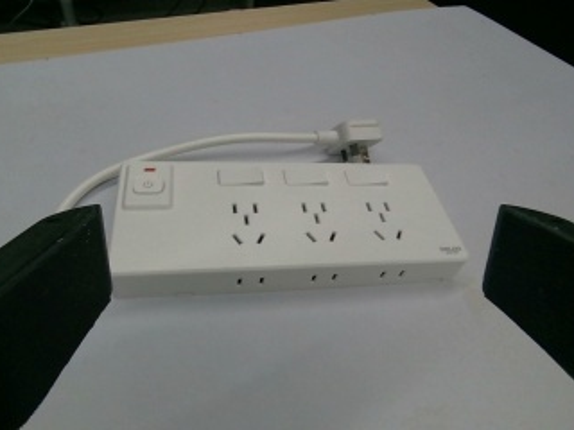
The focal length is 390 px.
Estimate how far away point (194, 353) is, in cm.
20.4
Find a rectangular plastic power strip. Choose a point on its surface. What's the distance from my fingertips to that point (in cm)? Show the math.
Where the fingertips would meet: pixel (305, 222), depth ≈ 11.2 cm
Rectangular plastic power strip: pixel (230, 228), depth ≈ 22.9 cm
Forward = object depth − fingertip depth = 22.9 − 11.2 = 11.7 cm
Right of the fingertips ≈ -3.4 cm
Down from the fingertips ≈ 0.6 cm
Straight-line distance = √(forward² + right² + down²) = √(11.7² + (-3.4)² + 0.6²) = 12.2 cm
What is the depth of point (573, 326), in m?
0.073
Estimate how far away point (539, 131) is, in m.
0.389
